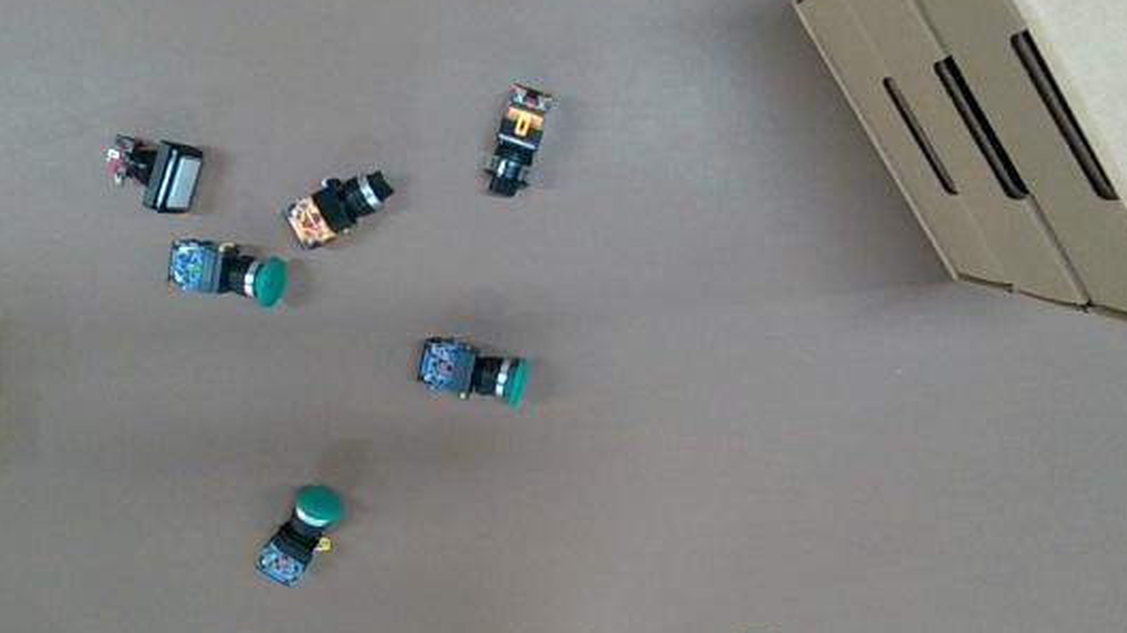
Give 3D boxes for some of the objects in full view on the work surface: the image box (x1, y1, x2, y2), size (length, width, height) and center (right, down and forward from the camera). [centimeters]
1. small electronic component: [484, 83, 554, 196]; [7.5, 3.0, 3.5]; [-3.2, -12.5, 60.2] cm
2. small electronic component: [107, 134, 205, 213]; [6.6, 4.8, 3.2]; [-30.3, -10.6, 60.8] cm
3. small electronic component: [168, 239, 285, 307]; [8.4, 3.7, 3.2]; [-25.0, -3.6, 61.9] cm

